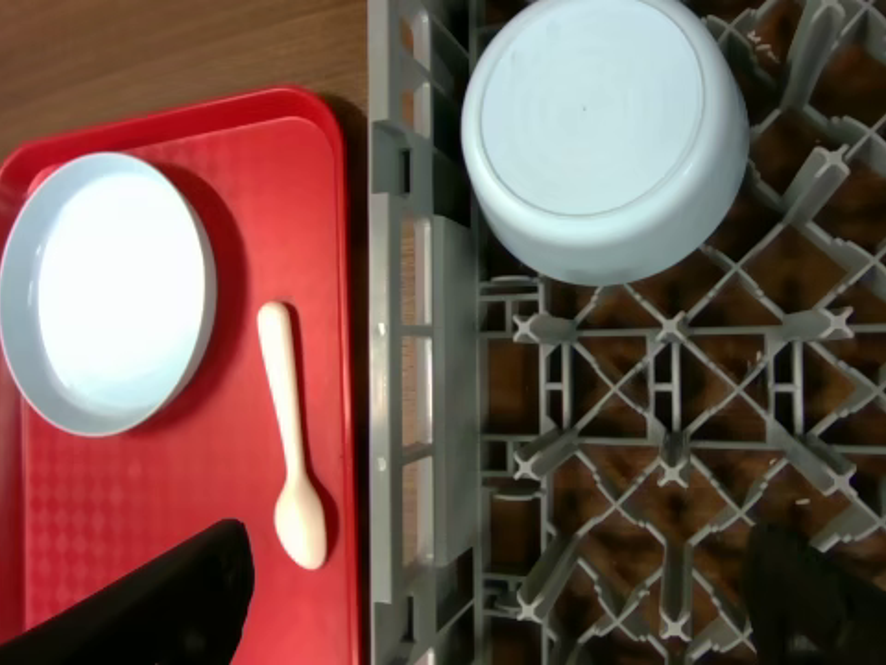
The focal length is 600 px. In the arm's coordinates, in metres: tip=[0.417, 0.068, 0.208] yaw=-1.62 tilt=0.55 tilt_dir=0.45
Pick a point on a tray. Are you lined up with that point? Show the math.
Tray: at (98, 501)
Spot straight below the gripper: (618, 423)
Offset right in the picture ≈ -0.350 m
Offset up in the picture ≈ -0.066 m
Picture right, in the arm's axes = (cos(yaw), sin(yaw)) = (cos(-1.62), sin(-1.62)) = (-0.049, -0.999)
Picture up, in the arm's axes = (-sin(yaw), cos(yaw)) = (0.999, -0.049)
Move = offset right × picture right + offset up × picture up = -0.350 × (-0.049, -0.999) + (-0.066) × (0.999, -0.049) = (-0.049, 0.353) m
Target = tip + move = (0.417, 0.068) + (-0.049, 0.353) = (0.368, 0.421) m
Distance to move = √((-0.049)² + 0.353²) = 0.356 m
Lined up (within 0.02 m)? 0.356 ≥ 0.02, so no
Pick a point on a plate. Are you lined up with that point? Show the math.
Plate: at (106, 279)
Spot straight below the gripper: (618, 423)
Offset right in the picture ≈ -0.343 m
Offset up in the picture ≈ 0.085 m
Picture right, in the arm's axes = (cos(yaw), sin(yaw)) = (cos(-1.62), sin(-1.62)) = (-0.049, -0.999)
Picture up, in the arm's axes = (-sin(yaw), cos(yaw)) = (0.999, -0.049)
Move = offset right × picture right + offset up × picture up = -0.343 × (-0.049, -0.999) + 0.085 × (0.999, -0.049) = (0.102, 0.338) m
Target = tip + move = (0.417, 0.068) + (0.102, 0.338) = (0.519, 0.406) m
Distance to move = √(0.102² + 0.338²) = 0.353 m
Lined up (within 0.02 m)? 0.353 ≥ 0.02, so no
